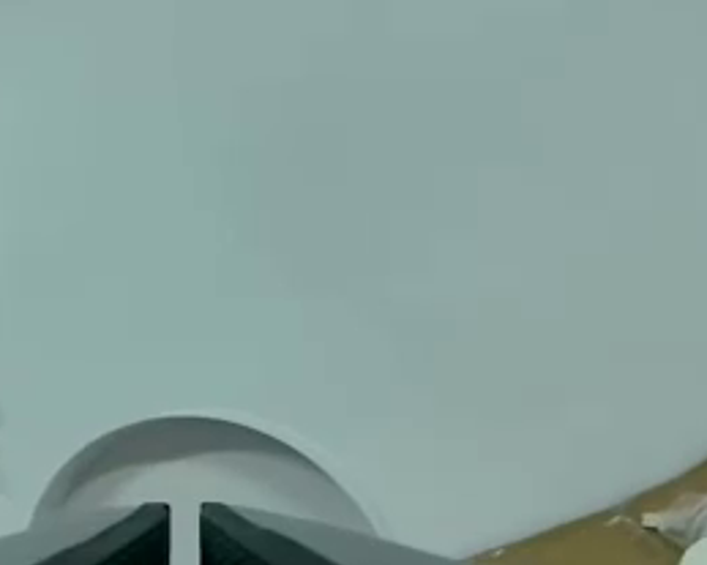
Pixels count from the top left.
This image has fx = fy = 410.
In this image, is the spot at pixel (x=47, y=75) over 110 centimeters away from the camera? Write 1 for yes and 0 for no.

0

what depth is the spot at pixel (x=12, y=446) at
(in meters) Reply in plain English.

In this image, the depth of the spot at pixel (x=12, y=446) is roughly 0.506 meters.

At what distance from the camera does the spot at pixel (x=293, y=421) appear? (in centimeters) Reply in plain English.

In camera coordinates, the spot at pixel (x=293, y=421) has a depth of 55.4 centimeters.

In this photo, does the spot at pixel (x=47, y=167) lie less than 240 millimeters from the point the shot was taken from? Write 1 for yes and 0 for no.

0

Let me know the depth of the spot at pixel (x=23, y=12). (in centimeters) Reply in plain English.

The spot at pixel (x=23, y=12) lies at roughly 60.3 centimeters from the camera.

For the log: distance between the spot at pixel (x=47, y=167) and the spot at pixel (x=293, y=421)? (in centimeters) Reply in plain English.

The 3D distance between the spot at pixel (x=47, y=167) and the spot at pixel (x=293, y=421) comes to 59.7 centimeters.

